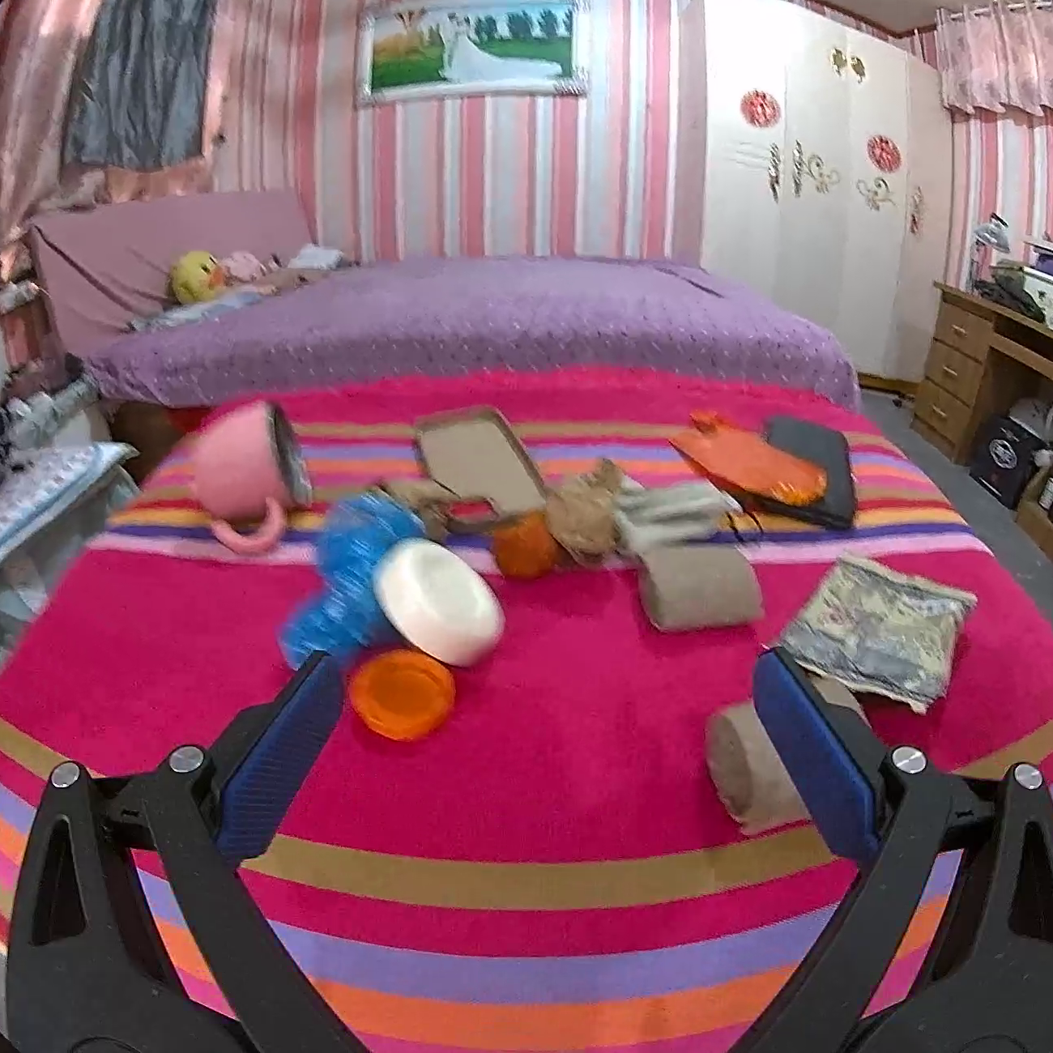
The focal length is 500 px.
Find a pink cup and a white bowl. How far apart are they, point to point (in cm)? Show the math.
Pink cup: pixel (251, 473), depth: about 27.3 cm
White bowl: pixel (431, 594), depth: about 20.7 cm
Offset in the image plane: about 14.7 cm
Depth offset = 27.3 - 20.7 = 6.6 cm
Distance = sqrt(offset in the image plane^2 + depth offset^2) = sqrt(14.7^2 + 6.6^2) = 16.1 cm
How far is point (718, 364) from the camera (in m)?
1.00
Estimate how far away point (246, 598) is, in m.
0.24
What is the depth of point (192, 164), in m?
1.28
